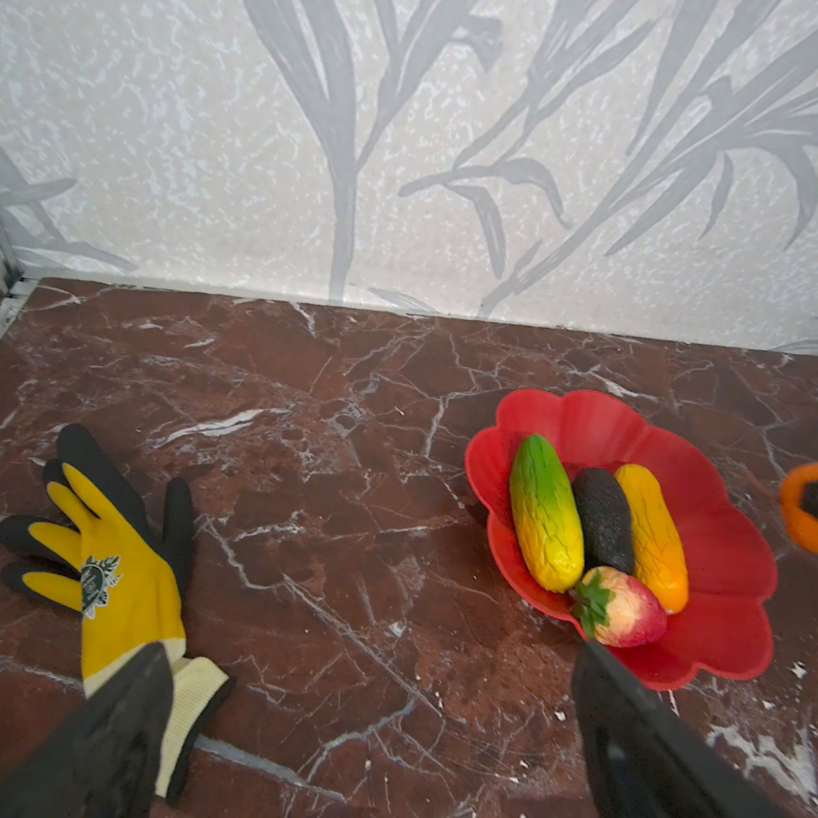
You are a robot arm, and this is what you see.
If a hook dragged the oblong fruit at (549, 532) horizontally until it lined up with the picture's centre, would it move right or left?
left
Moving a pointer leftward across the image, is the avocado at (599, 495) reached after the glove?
no
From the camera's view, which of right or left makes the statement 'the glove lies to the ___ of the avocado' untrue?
right
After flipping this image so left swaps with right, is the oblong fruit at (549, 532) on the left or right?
left
